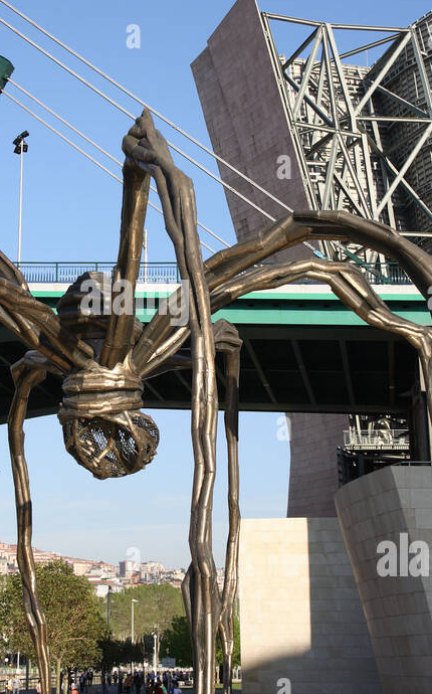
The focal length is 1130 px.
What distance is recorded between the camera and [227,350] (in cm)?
1060

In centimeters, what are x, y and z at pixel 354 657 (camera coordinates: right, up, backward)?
(473, -1066, -3939)

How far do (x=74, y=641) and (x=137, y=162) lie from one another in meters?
31.8

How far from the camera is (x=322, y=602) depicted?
1551 inches

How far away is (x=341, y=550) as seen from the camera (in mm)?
39702

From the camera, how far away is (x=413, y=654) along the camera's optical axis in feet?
85.2

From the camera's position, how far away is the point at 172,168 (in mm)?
6502

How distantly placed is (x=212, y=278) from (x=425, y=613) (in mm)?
19216

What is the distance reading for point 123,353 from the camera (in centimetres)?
790

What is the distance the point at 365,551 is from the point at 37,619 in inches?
719

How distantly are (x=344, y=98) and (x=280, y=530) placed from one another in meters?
31.0

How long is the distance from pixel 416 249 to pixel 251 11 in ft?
169

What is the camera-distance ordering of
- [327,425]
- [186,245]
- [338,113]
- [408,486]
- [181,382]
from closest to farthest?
[186,245] < [408,486] < [181,382] < [327,425] < [338,113]

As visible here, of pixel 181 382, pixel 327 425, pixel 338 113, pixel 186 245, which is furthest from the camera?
pixel 338 113

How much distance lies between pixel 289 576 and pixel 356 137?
29576 millimetres

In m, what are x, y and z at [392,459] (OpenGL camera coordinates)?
(7.11, -4.53, -46.48)

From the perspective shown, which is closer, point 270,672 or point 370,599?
point 370,599

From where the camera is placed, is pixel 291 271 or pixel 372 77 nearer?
pixel 291 271

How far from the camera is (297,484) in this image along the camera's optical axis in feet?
178

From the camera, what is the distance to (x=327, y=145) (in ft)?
203

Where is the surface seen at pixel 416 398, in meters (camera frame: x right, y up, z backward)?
(6.52, -1.69, -37.54)

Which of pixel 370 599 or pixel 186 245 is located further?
pixel 370 599

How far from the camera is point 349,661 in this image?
39283mm
